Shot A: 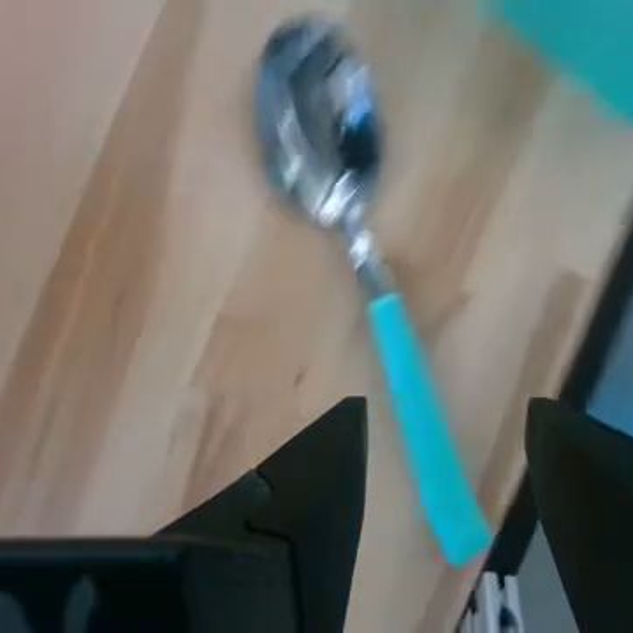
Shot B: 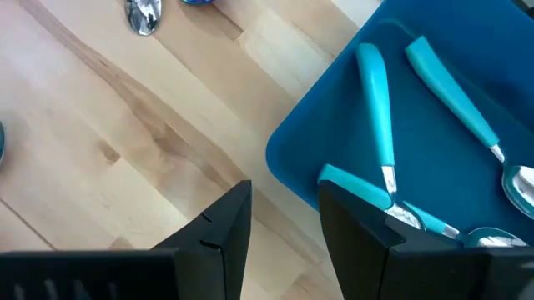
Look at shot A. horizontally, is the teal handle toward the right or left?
Right
